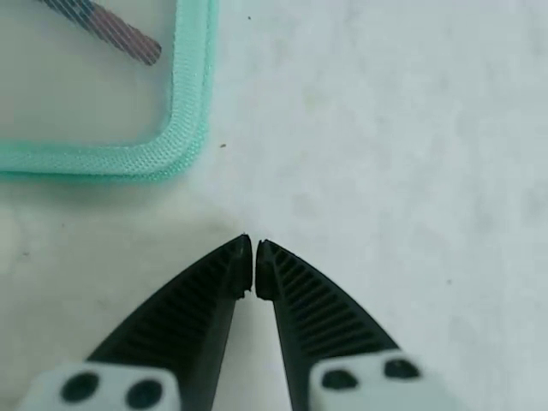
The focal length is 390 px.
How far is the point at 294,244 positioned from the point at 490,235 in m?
0.074

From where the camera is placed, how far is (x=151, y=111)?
15.9 cm

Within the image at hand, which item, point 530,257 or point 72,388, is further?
point 530,257

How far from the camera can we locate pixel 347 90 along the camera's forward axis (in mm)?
158

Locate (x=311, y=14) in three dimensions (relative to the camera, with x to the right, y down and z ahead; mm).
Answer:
(12, -81, 164)

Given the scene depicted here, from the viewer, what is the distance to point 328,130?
156 millimetres

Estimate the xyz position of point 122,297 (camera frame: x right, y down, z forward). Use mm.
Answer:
(-61, 35, 147)

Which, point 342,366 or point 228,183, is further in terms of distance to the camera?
point 228,183

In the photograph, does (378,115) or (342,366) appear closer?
(342,366)

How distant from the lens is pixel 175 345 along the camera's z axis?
86mm

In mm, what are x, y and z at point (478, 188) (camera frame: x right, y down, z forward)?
(76, -7, 150)

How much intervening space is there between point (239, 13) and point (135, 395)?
0.150 meters

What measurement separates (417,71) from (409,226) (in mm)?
64

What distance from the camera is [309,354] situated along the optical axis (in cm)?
8.5

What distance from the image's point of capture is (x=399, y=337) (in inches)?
5.62

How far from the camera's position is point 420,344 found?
0.142 metres

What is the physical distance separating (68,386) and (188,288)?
0.128ft

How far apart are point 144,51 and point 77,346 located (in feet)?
0.391

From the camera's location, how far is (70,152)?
0.423ft

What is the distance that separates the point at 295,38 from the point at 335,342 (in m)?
0.126

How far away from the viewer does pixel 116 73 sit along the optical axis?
0.530 feet
